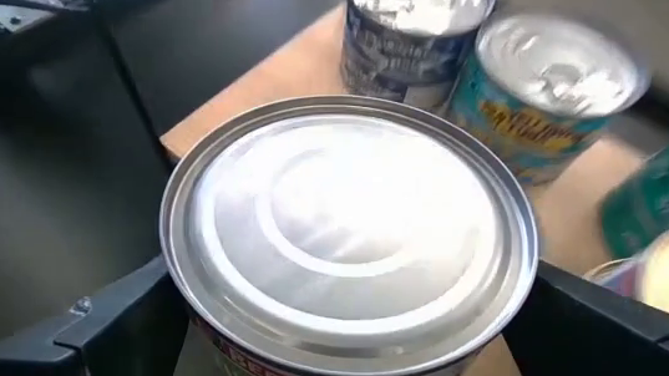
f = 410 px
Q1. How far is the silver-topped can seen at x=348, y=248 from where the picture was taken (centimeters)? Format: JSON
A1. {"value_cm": 8.9}

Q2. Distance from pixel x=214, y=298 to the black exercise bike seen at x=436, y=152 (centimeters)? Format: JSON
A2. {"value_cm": null}

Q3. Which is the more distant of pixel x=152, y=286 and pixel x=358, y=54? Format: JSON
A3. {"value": "pixel x=358, y=54"}

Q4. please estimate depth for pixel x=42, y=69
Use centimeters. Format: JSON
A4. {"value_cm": 34.8}

